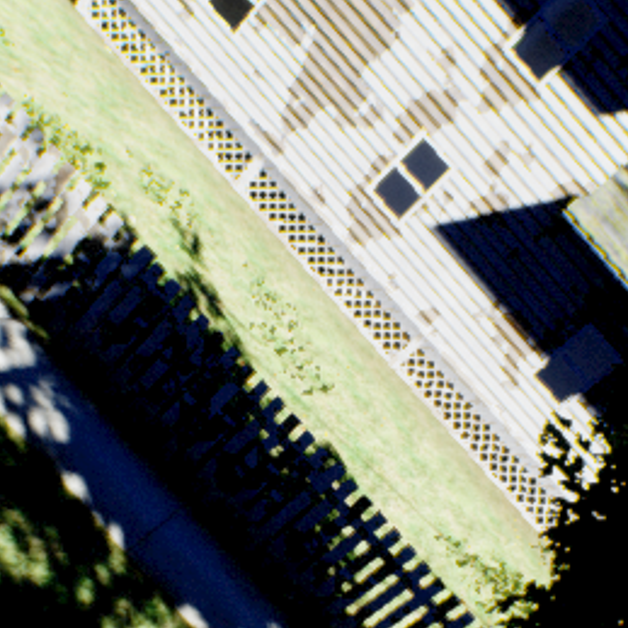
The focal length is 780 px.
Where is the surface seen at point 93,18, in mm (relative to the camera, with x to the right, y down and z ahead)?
(-4817, -6192, 18683)

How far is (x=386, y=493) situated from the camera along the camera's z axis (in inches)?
436

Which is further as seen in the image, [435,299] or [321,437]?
[435,299]

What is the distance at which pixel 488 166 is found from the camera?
16088 millimetres

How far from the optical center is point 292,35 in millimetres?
16903

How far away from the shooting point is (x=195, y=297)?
36.1 ft

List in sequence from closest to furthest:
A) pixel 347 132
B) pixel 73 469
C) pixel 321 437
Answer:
1. pixel 73 469
2. pixel 321 437
3. pixel 347 132

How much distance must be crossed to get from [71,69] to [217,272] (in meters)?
4.87

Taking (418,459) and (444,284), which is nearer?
(418,459)

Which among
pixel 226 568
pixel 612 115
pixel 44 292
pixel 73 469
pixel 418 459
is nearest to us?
pixel 73 469

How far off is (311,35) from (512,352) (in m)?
7.42

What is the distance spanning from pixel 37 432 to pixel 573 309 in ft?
40.5

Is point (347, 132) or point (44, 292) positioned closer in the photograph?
point (44, 292)

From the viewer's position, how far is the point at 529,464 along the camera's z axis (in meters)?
16.3

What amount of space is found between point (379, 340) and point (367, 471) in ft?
19.8

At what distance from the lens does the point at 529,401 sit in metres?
16.1

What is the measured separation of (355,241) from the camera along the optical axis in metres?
16.8

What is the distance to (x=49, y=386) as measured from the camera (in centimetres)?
650

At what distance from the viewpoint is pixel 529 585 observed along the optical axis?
15.6 feet

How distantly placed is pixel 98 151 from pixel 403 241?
6658 millimetres

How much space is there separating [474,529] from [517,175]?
23.0 ft

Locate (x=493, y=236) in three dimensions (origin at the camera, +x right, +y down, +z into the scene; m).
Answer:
(3.56, -1.39, 16.13)

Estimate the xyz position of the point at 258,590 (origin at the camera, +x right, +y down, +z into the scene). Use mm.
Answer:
(-487, 2436, 6493)
